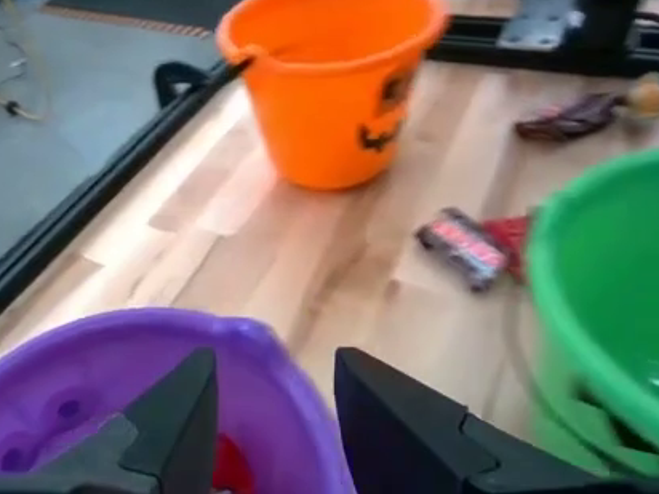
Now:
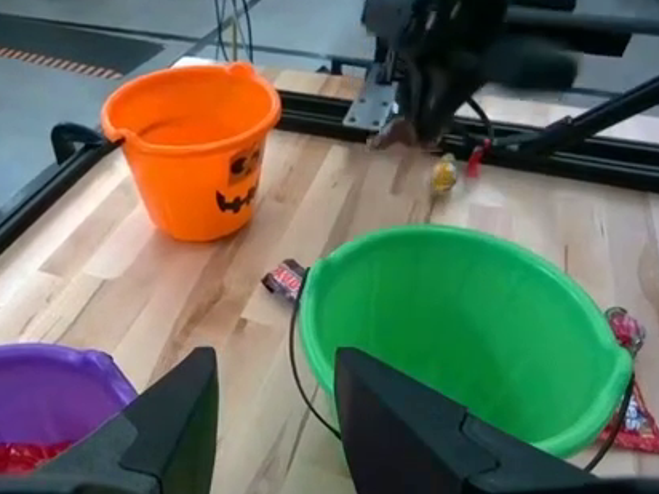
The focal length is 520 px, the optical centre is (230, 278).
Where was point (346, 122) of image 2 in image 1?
[504, 43]
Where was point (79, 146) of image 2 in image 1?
[184, 88]
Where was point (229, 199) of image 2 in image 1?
[373, 134]
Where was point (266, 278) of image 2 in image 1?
[421, 232]
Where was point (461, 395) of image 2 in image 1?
out of view
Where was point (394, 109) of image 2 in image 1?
[572, 21]
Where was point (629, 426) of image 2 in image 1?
out of view
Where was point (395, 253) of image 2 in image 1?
[652, 188]
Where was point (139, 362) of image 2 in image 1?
hidden
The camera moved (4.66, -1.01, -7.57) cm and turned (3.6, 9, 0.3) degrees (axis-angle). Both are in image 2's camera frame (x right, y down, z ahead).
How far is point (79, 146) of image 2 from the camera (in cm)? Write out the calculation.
In image 1: (184, 88)
Lens distortion: small
Without the rotation = (184, 88) rotated by (-3.6, -9, -0.3) degrees = (101, 120)
Parallax in y = 120 - 146 = -26 px
Pixels from centre = 120 - 278 = -158 px
Depth = (focal length × move down - pixels from centre × move ahead) / parallax = (520 × (-1.01) - (-158) × (-7.57)) / (-26) = (-525.2 - 1196.06) / (-26) = -1721.26 / (-26) = 66.2 cm
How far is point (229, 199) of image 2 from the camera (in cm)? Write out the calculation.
In image 1: (373, 134)
Lens distortion: small
Without the rotation = (373, 134) rotated by (-3.6, -9, -0.3) degrees = (286, 172)
Parallax in x = 286 - 229 = 57 px
Pixels from centre = 286 - 230 = 56 px
Depth = (focal length × move right - pixels from centre × move ahead) / parallax = (520 × 4.66 - 56 × (-7.57)) / 57 = (2423.2 - (-423.92)) / 57 = 2847.12 / 57 = 49.9 cm
